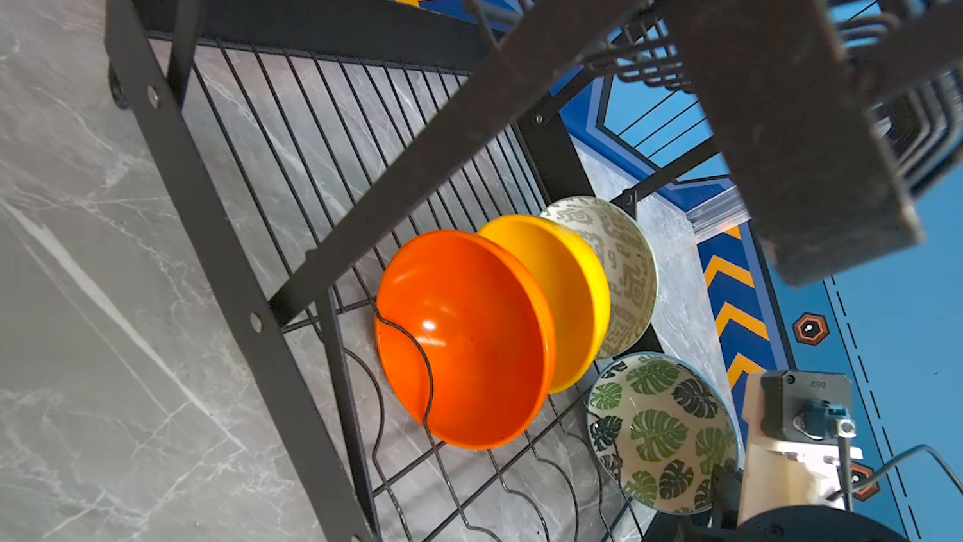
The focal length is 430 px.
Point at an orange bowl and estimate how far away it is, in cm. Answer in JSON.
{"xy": [465, 297], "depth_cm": 24.7}
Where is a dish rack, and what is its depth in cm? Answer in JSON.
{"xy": [349, 121], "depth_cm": 29.9}
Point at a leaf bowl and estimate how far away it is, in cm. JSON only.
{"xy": [661, 423], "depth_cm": 36.2}
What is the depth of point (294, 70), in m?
0.277
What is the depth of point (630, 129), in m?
0.567
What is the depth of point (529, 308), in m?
0.228
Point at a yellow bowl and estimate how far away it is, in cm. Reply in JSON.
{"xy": [550, 249], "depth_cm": 25.0}
